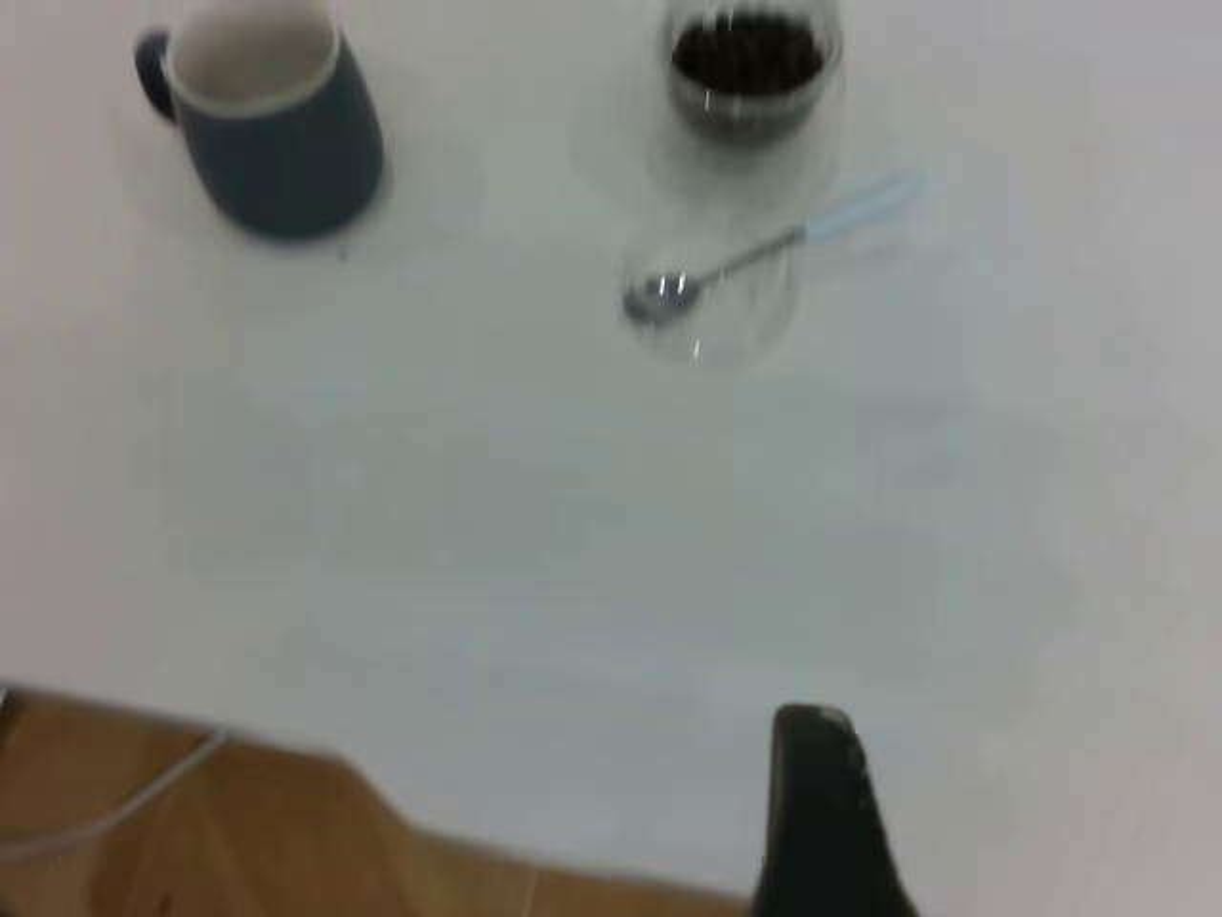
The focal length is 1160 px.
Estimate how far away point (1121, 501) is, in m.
0.52
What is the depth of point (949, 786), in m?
0.46
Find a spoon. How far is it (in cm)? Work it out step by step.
Position in the image: (659, 300)
Opposite edges: (628, 315), (916, 174)
Apparent size = √((916 - 628)² + (315 - 174)²) = 321 px
True size ≈ 17.2 cm
Distance from the camera = focal length · true size / apparent size = 1160 · 17.2 / 321 = 62.2 cm
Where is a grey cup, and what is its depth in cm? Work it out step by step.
Position in the image: (264, 94)
Opposite edges: (189, 154), (362, 77)
Apparent size = √((362 - 189)² + (154 - 77)²) = 189 px
True size ≈ 9.0 cm
Distance from the camera = focal length · true size / apparent size = 1160 · 9.0 / 189 = 55.2 cm
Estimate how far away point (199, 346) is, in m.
0.57
